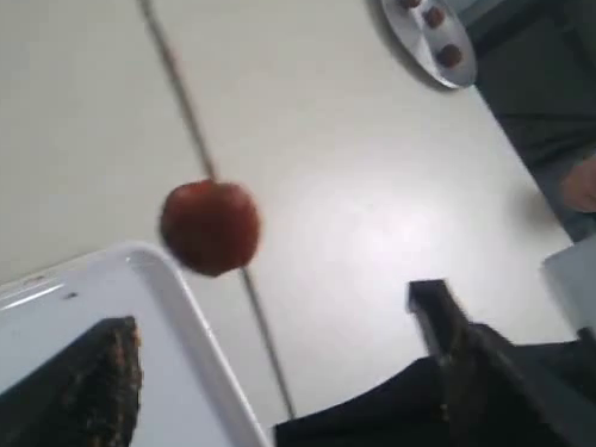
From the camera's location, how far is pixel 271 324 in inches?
17.75

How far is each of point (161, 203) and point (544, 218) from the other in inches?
23.72

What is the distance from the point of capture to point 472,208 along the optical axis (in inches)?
28.23

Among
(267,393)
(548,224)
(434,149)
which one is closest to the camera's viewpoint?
(267,393)

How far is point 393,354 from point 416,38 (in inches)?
18.37

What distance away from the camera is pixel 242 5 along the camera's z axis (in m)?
0.582

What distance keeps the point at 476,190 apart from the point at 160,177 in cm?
44.6

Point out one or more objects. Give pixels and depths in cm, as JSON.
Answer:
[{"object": "metal skewer", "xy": [172, 66], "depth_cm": 48.8}, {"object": "white tray", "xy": [60, 305], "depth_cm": 35.3}, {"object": "round metal dish", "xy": [422, 24], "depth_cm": 82.8}]

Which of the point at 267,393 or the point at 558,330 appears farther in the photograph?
the point at 558,330

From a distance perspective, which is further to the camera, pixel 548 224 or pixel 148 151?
pixel 548 224

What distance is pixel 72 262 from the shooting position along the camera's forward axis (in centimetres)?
36.5

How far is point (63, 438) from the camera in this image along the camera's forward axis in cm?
8.5

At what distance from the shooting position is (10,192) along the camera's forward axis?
1.186ft

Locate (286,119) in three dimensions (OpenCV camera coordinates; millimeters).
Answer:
(-11, -99, 557)

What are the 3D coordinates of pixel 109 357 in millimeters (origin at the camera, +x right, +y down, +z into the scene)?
(-32, 23, 101)

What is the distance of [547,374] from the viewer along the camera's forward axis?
0.313 feet

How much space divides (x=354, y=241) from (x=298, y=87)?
16.7cm

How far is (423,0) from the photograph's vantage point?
845 millimetres
